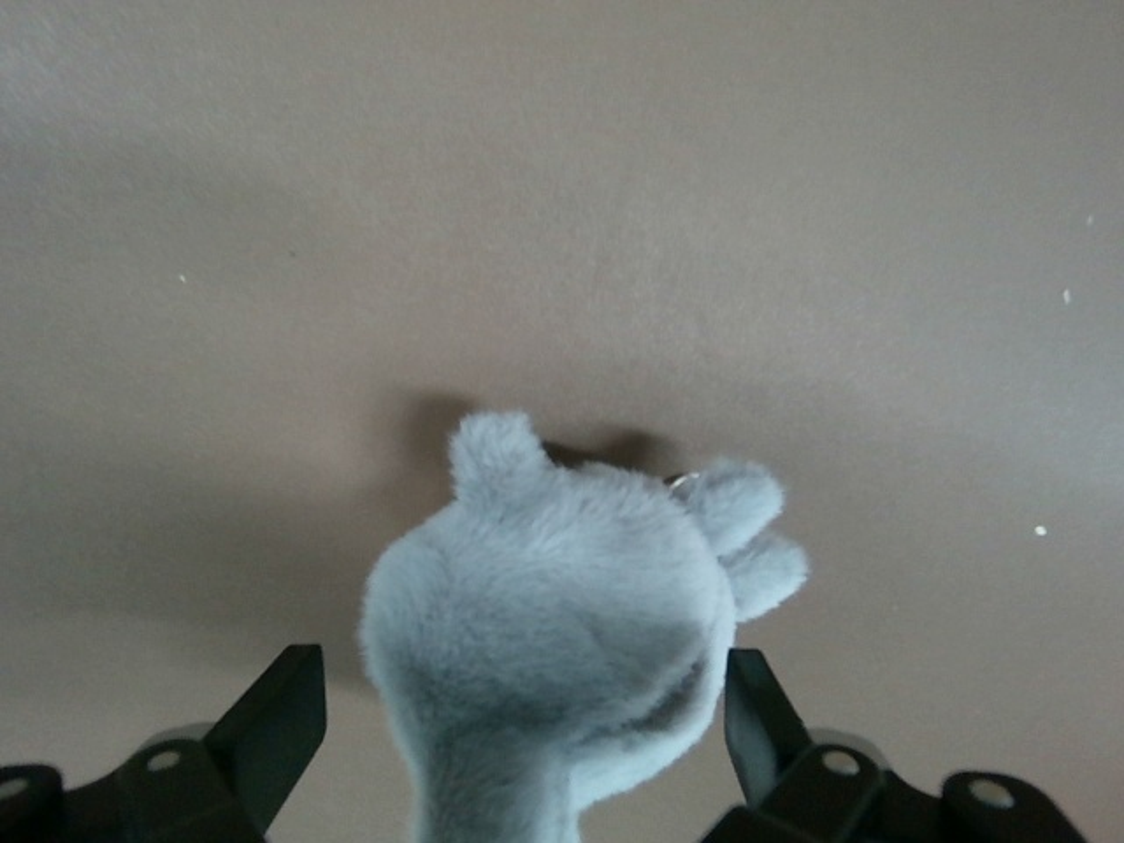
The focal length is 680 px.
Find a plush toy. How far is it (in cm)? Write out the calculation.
Location: (548, 627)
Opposite edges: (399, 540), (706, 724)
Span in the image = sqrt((706 - 399)**2 + (724 - 540)**2) = 358 px
Actual span ~ 8.1 cm
Depth = focal length * actual span / span in the image = 680 * 8.1 / 358 = 15.4 cm
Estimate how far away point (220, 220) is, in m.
0.159
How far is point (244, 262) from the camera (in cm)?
16.3
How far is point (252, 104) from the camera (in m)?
0.155
